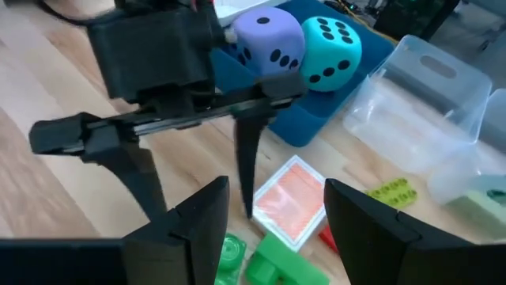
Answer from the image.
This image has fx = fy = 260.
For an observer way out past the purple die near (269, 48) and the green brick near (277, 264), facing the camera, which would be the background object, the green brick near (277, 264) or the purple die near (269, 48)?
the green brick
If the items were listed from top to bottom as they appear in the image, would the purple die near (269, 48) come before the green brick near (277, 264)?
yes
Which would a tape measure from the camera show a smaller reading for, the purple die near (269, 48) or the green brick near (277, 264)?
the green brick
